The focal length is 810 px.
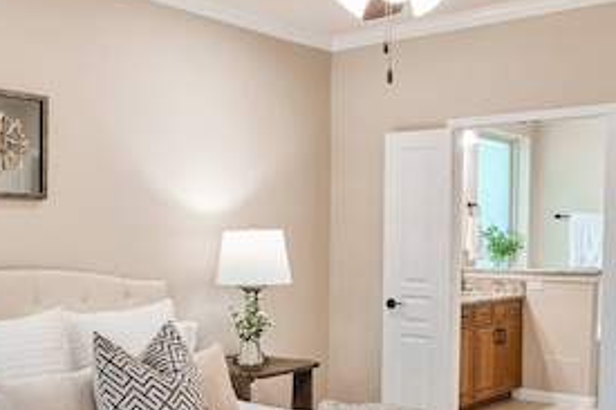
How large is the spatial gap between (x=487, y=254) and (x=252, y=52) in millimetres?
3523

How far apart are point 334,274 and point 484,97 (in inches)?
59.7

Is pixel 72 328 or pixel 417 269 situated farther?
pixel 417 269

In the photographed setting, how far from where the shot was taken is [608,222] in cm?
449

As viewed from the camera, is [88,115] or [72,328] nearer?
[72,328]

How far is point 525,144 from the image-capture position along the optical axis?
8066mm

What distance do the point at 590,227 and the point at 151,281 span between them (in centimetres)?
483

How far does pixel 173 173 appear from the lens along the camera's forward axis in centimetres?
448

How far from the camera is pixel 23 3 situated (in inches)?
146

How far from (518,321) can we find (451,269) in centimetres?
190

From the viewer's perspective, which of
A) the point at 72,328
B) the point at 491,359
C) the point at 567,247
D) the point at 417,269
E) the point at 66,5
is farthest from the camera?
the point at 567,247

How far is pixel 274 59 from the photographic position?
5.20 meters

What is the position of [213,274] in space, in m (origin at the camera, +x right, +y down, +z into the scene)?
(-0.56, 0.41, 4.72)

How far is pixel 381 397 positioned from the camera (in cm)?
531

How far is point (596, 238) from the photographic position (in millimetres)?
7665

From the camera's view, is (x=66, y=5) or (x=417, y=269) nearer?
(x=66, y=5)

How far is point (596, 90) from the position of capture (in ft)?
15.3

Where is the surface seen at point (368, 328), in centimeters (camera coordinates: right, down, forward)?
(39, 83, 544)

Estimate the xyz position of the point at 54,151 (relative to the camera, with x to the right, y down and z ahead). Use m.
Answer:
(-1.22, -0.26, 3.82)

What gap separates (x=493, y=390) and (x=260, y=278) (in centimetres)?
273

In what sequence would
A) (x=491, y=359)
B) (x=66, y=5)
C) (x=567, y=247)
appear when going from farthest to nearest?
1. (x=567, y=247)
2. (x=491, y=359)
3. (x=66, y=5)

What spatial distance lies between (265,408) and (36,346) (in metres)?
1.07

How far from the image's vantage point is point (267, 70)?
5143 millimetres
